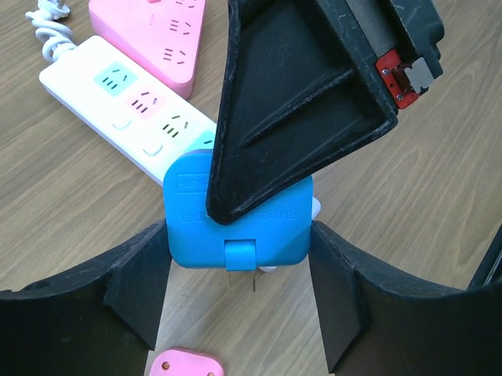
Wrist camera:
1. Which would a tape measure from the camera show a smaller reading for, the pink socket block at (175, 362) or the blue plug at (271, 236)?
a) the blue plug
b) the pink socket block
a
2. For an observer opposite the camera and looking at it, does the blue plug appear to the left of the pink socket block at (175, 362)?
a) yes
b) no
a
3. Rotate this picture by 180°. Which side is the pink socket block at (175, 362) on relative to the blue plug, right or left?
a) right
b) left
a
